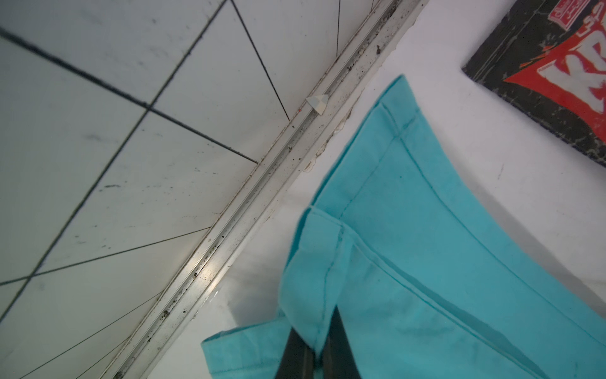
If you measured from the camera, how much farther would point 105,359 be than point 476,232? No need to be exact. Reply in plain English.
Point 105,359 is 5 cm farther back.
Which is nearer to the camera, would you say: point 535,303 or point 310,325? Reply in plain English.
It looks like point 310,325 is nearer.
Let me know the depth of point 441,133. No need to be exact. Reply in plain English.
The camera is 17 cm from point 441,133.
Based on this photo, what's the distance between point 535,303 and point 310,325? No need to be exact. Reply in plain English.
It comes to 18 cm.
Looking at this photo, what's the depth of point 436,49? No need to be exact. Reply in plain English.
Looks like 17 cm.
How far is point 78,224 from where the picture was taken? No need to be exact. Reply in plain English.
10 cm or so.
how far apart point 476,232 and point 78,224
No need to be exact. Reply in plain English.
Roughly 24 cm in a straight line.
